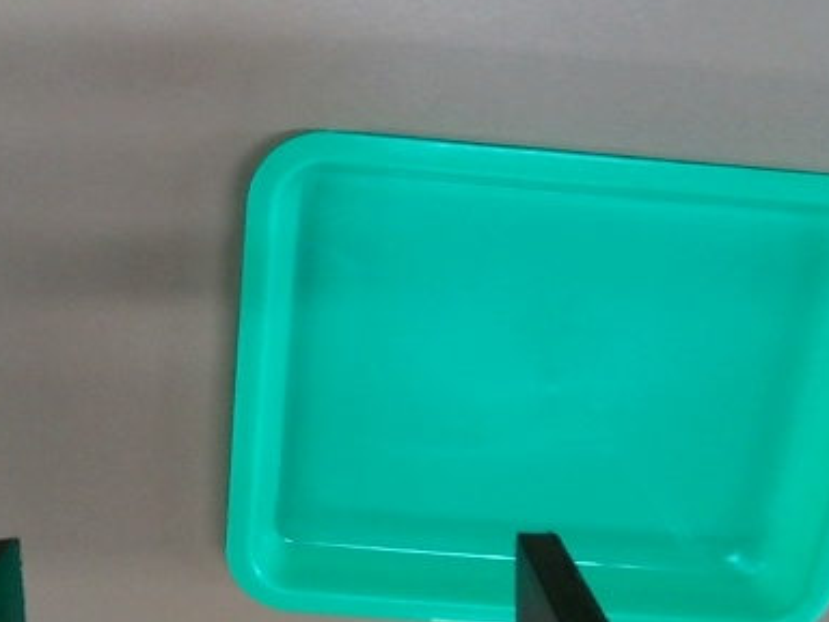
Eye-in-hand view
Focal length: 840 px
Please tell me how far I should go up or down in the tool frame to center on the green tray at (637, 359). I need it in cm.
3 centimeters down

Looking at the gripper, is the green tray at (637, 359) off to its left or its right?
Right

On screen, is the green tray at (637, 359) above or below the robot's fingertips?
Above

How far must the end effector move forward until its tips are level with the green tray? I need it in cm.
27 centimeters

